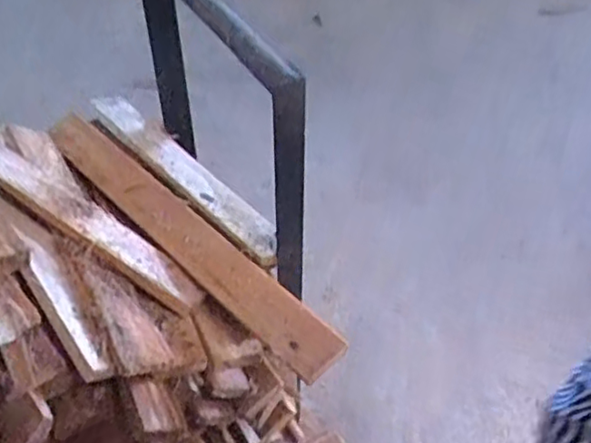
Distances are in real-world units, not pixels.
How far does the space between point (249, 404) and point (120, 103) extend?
0.601 meters

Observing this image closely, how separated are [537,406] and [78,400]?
1.526m

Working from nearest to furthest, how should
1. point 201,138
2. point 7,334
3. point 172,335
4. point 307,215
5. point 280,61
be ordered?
1. point 7,334
2. point 280,61
3. point 172,335
4. point 201,138
5. point 307,215

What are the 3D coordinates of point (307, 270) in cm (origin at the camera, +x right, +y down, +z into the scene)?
(4.3, 17.6, 231.6)

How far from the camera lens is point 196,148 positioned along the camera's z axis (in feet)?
3.869

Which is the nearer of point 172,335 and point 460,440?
point 172,335

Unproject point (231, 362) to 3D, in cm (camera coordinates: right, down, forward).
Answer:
(-8.0, 17.5, 79.5)

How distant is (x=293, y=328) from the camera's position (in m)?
0.759

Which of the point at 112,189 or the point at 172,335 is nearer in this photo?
the point at 172,335

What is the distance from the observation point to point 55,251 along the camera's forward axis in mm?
815

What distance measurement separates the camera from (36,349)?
693mm

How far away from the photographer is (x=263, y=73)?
0.714m

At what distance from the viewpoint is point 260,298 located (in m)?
0.795

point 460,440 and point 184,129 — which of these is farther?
point 460,440

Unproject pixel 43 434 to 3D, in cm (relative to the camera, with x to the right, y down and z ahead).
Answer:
(-25.7, 21.7, 66.0)

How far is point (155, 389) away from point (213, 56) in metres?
0.528

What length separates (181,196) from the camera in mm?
939

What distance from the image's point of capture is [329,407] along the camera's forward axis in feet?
6.591

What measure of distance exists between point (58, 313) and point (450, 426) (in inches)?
52.18

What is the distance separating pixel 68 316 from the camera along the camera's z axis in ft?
2.423

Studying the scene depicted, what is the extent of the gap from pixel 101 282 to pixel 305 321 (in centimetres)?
25.4

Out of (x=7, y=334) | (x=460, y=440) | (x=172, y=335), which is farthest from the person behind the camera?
(x=460, y=440)

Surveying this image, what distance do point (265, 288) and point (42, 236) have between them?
29.5 cm
